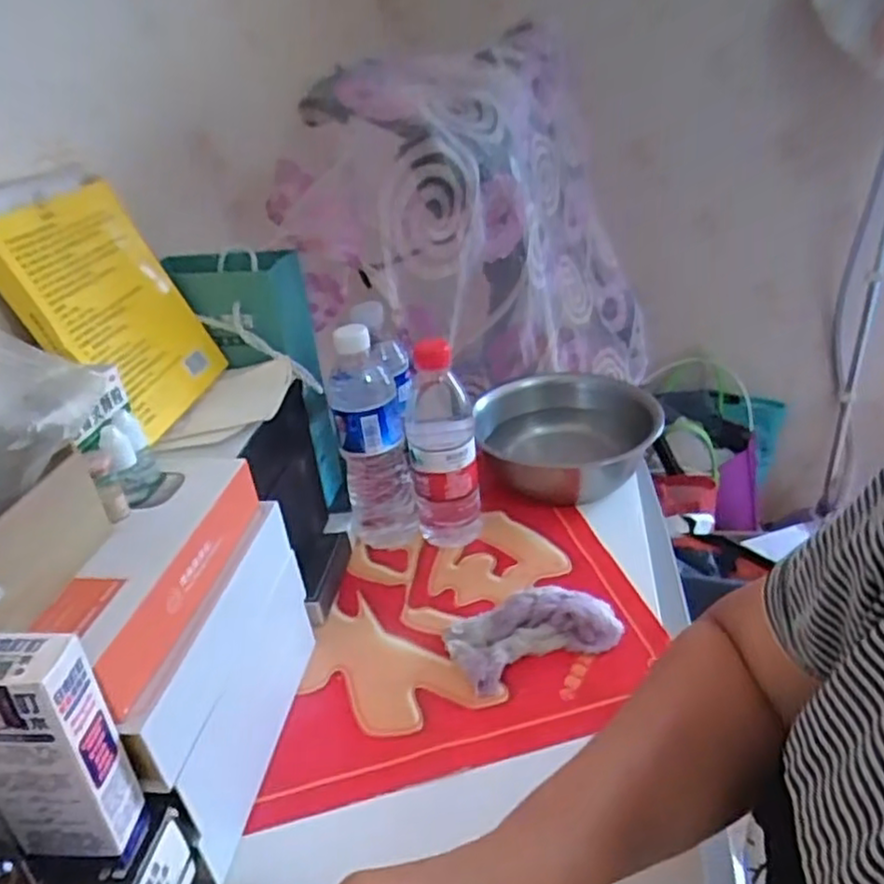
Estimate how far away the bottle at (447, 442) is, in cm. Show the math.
Opposite edges: (431, 338), (450, 547)
Physical size ~ 20.2 cm
Size in pixels = sqrt((450 - 431)**2 + (547 - 338)**2) = 210 px
Focal length ~ 690 px
Depth = focal length * physical size / size in pixels = 690 * 20.2 / 210 = 66.4 cm
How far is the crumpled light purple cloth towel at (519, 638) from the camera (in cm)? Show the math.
Opposite edges: (454, 662), (609, 604)
Physical size ~ 13.6 cm
Size in pixels = sqrt((609 - 454)**2 + (662 - 604)**2) = 165 px
Depth = focal length * physical size / size in pixels = 690 * 13.6 / 165 = 56.9 cm
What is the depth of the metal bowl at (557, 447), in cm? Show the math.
Opposite edges: (475, 429), (663, 429)
Physical size ~ 20.9 cm
Size in pixels = 663 - 475 = 188 px
Depth = focal length * physical size / size in pixels = 690 * 20.9 / 188 = 76.7 cm
